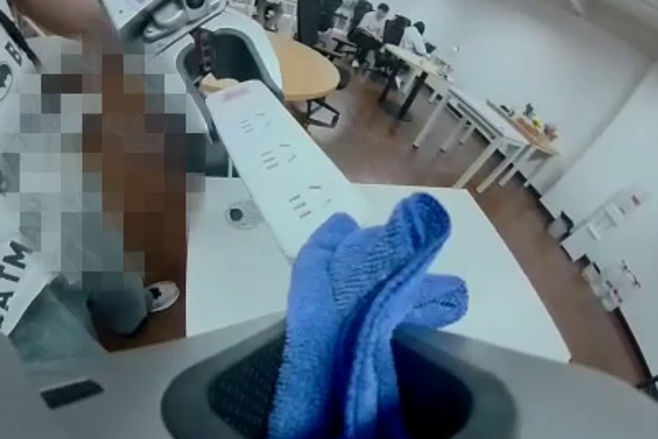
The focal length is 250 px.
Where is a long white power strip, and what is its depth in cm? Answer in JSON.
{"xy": [295, 184], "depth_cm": 14.0}
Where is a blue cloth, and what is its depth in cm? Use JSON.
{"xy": [354, 423], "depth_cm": 6.6}
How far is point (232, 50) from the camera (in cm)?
21.3
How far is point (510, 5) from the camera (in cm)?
308.0
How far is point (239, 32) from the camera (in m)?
0.198
